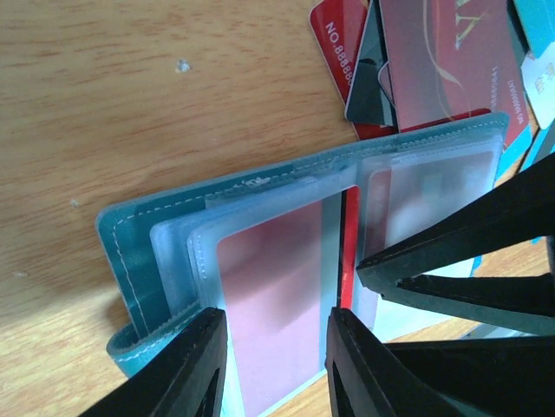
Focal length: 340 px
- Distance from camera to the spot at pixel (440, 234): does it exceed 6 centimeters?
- yep
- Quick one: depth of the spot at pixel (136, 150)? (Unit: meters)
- Depth: 0.088 meters.
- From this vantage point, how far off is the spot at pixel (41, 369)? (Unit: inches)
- Maybe 4.0 inches.
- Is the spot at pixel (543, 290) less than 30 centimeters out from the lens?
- yep
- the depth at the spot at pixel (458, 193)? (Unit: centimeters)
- Maybe 13.5 centimeters.
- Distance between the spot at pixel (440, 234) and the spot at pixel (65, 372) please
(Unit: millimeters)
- Somewhere around 124 millimeters.
